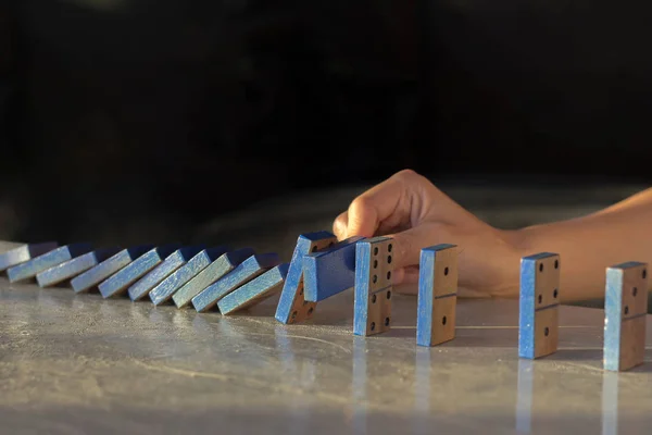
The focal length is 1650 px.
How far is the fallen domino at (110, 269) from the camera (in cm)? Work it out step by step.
Edges: (72, 289), (145, 245)
True size ≈ 4.8 cm
Apparent size = sqrt((145 - 72)^2 + (289 - 245)^2) = 85 px
Depth = focal length * true size / apparent size = 1650 * 4.8 / 85 = 93.2 cm
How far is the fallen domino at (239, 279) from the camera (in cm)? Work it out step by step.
Edges: (193, 307), (274, 253)
True size ≈ 5.1 cm
Apparent size = sqrt((274 - 193)^2 + (307 - 253)^2) = 97 px
Depth = focal length * true size / apparent size = 1650 * 5.1 / 97 = 86.8 cm
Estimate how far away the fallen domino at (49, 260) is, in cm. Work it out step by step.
Edges: (8, 279), (88, 245)
True size ≈ 5.2 cm
Apparent size = sqrt((88 - 8)^2 + (279 - 245)^2) = 87 px
Depth = focal length * true size / apparent size = 1650 * 5.2 / 87 = 98.6 cm
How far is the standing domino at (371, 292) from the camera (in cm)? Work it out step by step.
Edges: (375, 237), (371, 334)
True size ≈ 4.8 cm
Apparent size = sqrt((375 - 371)^2 + (334 - 237)^2) = 97 px
Depth = focal length * true size / apparent size = 1650 * 4.8 / 97 = 81.6 cm
